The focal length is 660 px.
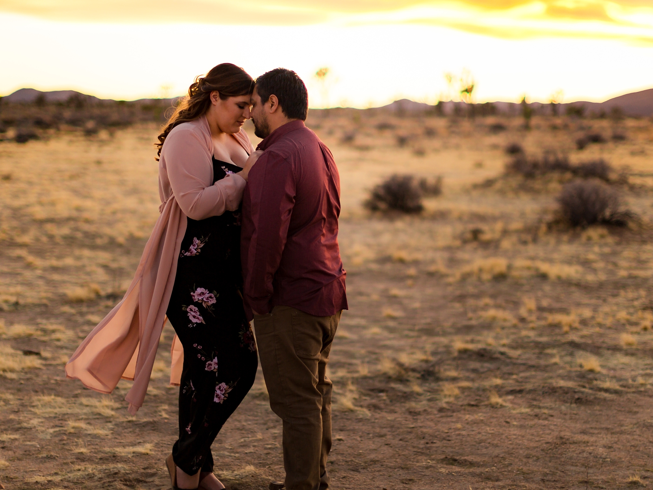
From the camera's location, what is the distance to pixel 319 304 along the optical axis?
10.4 ft

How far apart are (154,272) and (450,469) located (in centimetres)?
230

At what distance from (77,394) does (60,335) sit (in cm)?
175

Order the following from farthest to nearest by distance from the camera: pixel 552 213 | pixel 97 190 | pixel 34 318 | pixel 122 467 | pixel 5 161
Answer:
pixel 5 161 → pixel 97 190 → pixel 552 213 → pixel 34 318 → pixel 122 467

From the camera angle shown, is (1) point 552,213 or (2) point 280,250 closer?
(2) point 280,250

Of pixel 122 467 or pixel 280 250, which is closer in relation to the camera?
pixel 280 250

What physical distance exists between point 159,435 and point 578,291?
6.48 m

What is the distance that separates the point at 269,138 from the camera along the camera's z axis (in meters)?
3.14

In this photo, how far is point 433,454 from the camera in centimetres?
458

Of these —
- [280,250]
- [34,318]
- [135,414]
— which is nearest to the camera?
[280,250]

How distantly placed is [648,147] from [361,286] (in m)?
26.5

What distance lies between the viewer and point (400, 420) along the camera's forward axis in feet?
17.1

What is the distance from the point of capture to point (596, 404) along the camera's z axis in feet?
17.9

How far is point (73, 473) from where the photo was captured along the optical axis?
4117 mm

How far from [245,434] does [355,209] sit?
12075mm

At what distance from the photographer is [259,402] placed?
5.56 meters

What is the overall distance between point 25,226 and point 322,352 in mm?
11607

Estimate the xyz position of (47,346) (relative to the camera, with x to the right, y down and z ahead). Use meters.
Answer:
(-2.87, 1.04, 6.89)

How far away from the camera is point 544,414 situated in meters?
5.29

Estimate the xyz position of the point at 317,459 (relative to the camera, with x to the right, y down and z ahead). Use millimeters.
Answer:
(-45, 1052, 3291)

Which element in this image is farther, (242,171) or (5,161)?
(5,161)

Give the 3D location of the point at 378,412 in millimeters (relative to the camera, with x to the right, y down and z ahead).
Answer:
(424, 1347, 5390)

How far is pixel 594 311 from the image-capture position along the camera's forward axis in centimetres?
823
